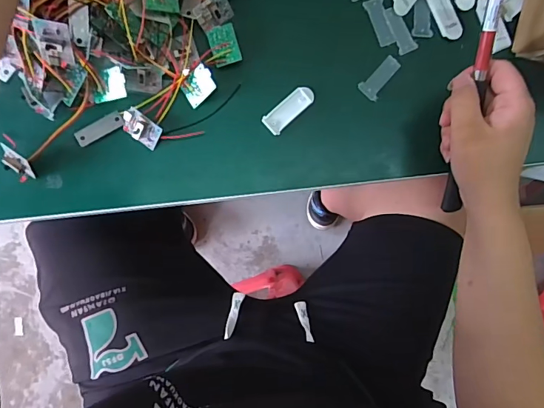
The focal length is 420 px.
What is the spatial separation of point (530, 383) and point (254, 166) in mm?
341

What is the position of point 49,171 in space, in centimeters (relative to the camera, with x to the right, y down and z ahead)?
(-20.9, -2.8, 42.1)

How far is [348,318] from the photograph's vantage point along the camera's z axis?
55.1cm

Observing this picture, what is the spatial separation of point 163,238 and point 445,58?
425 millimetres

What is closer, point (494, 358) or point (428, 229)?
point (494, 358)

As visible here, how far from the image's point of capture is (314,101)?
435 millimetres

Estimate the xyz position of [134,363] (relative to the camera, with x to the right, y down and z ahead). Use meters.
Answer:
(-0.170, 0.199, 0.517)

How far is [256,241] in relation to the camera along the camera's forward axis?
114.8 centimetres

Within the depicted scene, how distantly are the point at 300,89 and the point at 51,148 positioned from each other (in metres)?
0.244

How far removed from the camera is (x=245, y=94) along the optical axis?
1.411 feet

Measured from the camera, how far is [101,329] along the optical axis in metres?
0.531

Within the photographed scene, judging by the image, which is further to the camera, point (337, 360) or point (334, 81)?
point (337, 360)

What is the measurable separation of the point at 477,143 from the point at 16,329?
119.3 cm

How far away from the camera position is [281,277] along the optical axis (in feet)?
3.372

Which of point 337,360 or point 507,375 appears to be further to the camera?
point 337,360

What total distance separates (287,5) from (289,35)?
3.0 cm

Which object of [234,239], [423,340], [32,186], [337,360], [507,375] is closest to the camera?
[507,375]

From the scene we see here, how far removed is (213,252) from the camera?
45.29 inches

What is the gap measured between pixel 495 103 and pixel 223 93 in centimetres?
25.3

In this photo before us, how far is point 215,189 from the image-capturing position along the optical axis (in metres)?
0.443

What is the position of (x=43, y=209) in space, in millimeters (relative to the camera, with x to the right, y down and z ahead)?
(-218, 7, 423)

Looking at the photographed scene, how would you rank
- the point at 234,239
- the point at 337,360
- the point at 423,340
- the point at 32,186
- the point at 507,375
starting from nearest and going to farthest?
1. the point at 507,375
2. the point at 32,186
3. the point at 337,360
4. the point at 423,340
5. the point at 234,239

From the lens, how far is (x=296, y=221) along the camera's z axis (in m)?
1.169
